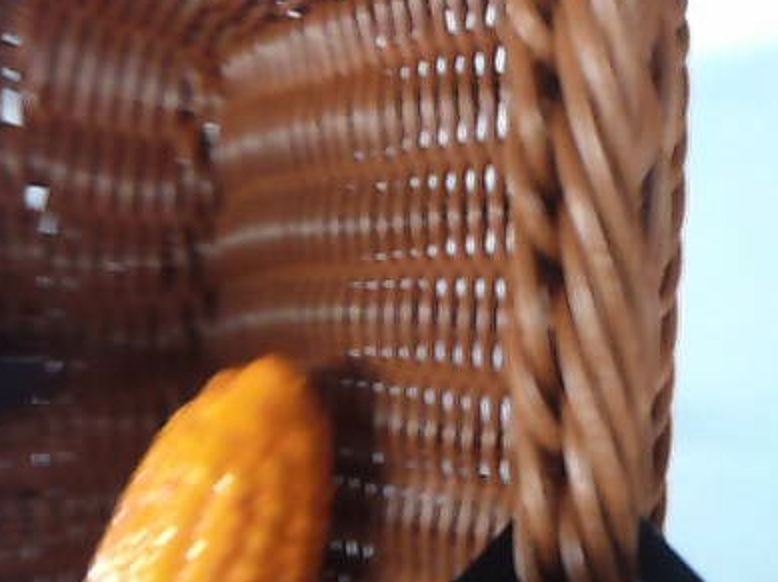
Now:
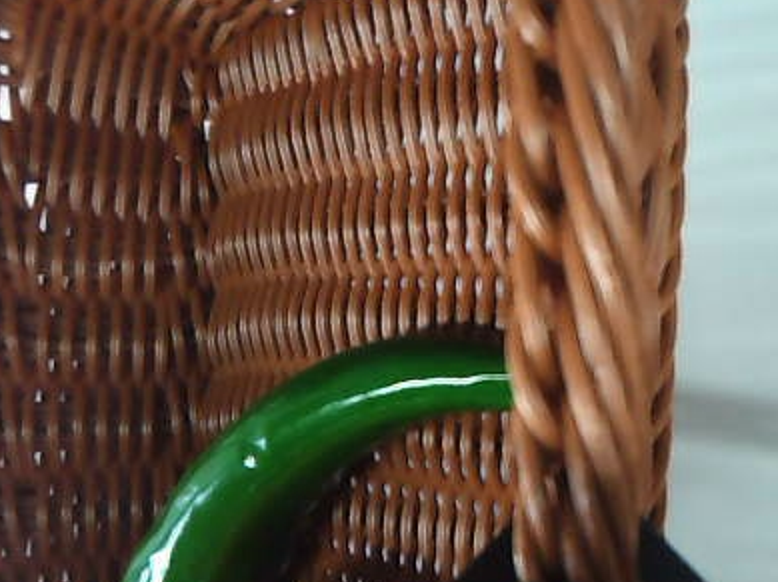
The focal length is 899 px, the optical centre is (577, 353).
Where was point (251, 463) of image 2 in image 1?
moved
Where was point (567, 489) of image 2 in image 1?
moved
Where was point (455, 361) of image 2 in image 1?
moved
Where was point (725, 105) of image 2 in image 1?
out of view
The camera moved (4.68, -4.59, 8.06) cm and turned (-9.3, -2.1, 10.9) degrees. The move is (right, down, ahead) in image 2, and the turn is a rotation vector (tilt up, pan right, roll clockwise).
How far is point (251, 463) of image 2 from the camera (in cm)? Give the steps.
Same point in image 1: it moved, so can't triangulate
Depth by eye ≈ 18.7 cm
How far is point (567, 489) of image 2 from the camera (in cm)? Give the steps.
Same point in image 1: it moved, so can't triangulate
Depth by eye ≈ 10.4 cm
